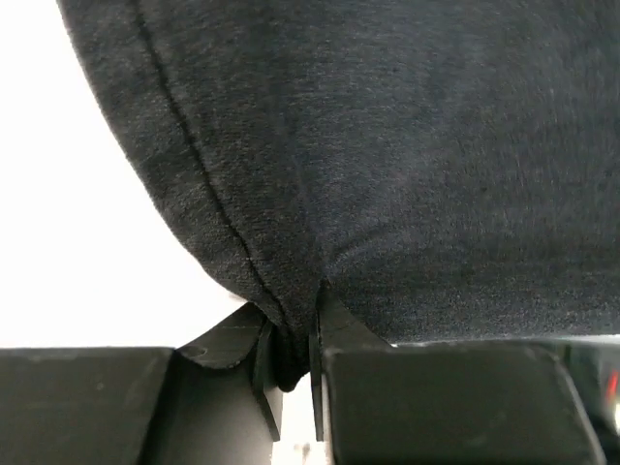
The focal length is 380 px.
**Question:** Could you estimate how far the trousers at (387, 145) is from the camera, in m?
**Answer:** About 0.159 meters.

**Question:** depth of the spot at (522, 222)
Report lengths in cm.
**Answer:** About 16.5 centimeters from the camera.

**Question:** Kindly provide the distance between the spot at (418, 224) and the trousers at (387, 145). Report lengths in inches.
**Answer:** Best guess: 1.4 inches.

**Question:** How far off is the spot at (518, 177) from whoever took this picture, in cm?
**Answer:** Its depth is about 16.4 centimeters.

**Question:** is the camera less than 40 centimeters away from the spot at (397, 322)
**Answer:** yes

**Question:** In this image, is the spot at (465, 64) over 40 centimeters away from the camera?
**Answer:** no

